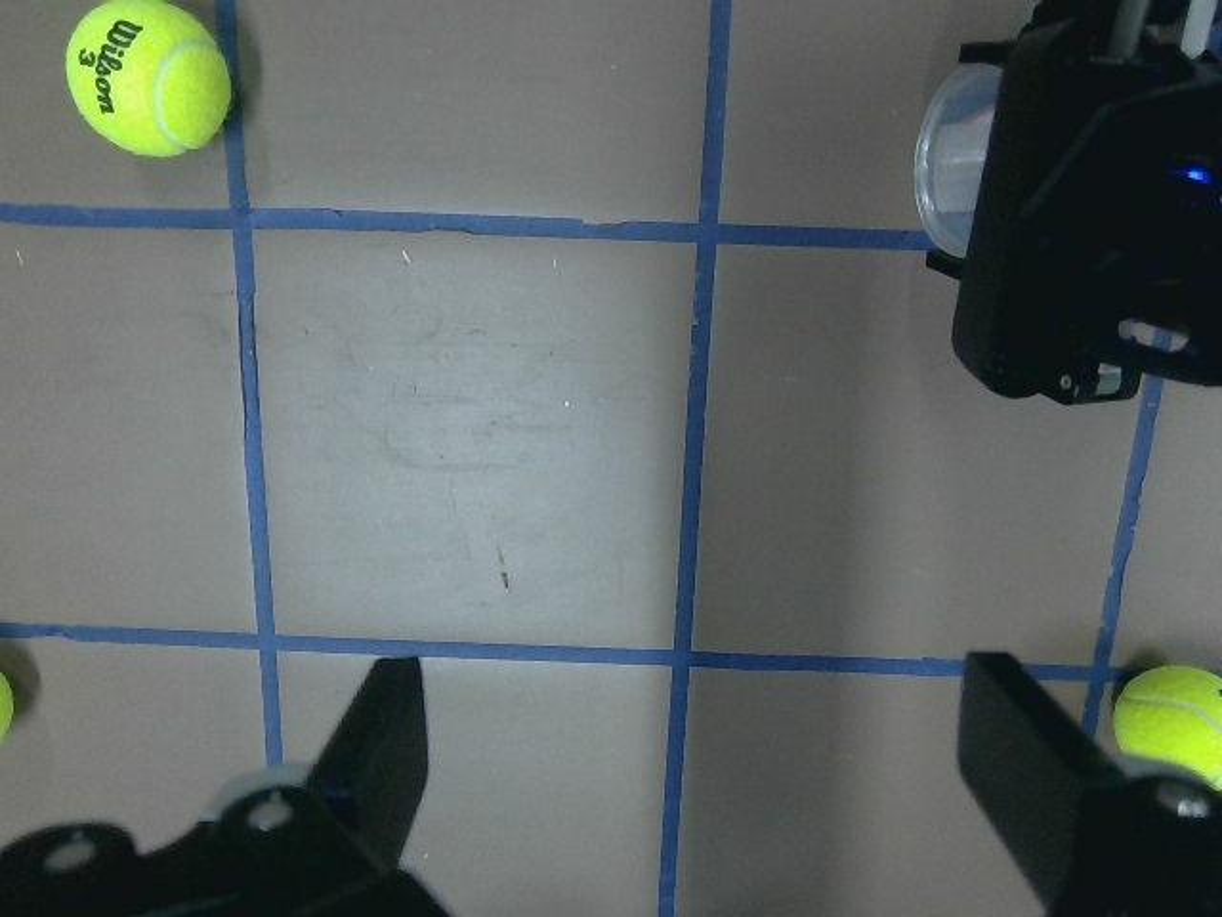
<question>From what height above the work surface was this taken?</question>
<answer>47.0 cm</answer>
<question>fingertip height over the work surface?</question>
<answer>32.5 cm</answer>
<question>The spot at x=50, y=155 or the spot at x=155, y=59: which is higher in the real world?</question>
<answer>The spot at x=155, y=59</answer>
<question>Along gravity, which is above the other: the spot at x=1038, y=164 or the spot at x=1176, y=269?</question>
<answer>The spot at x=1176, y=269</answer>
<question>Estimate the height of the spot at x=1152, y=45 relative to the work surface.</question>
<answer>18.1 cm</answer>
